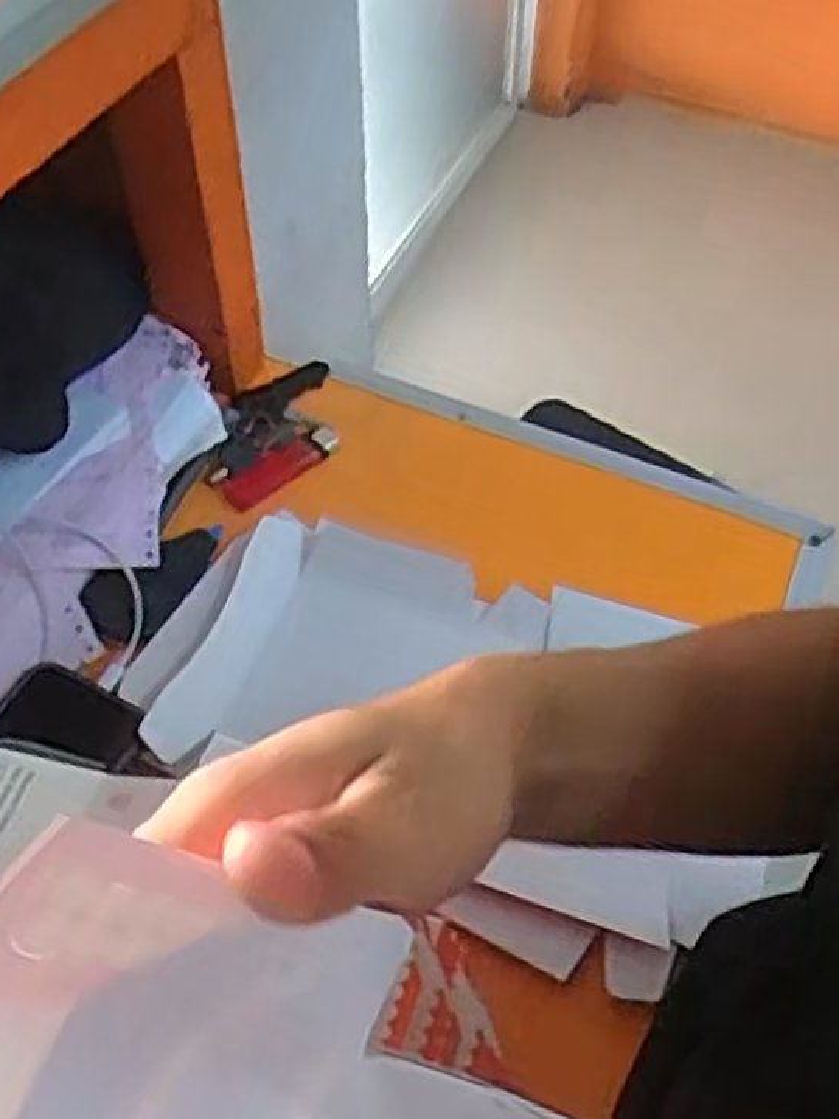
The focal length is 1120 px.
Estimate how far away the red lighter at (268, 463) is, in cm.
72.3
